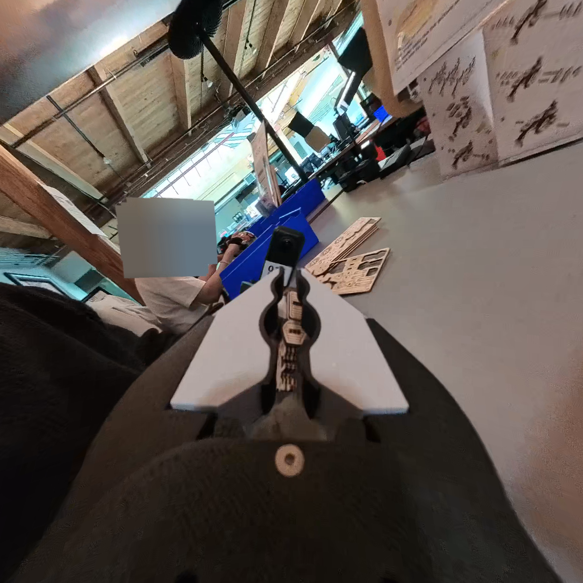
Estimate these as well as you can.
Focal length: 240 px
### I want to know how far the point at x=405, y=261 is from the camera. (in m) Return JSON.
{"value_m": 0.324}

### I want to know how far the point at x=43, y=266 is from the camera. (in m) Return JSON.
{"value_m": 4.800}

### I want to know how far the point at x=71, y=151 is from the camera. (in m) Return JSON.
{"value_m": 3.796}

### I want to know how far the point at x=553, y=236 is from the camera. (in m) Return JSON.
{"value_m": 0.204}

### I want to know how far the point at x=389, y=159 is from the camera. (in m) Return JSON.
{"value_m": 0.754}

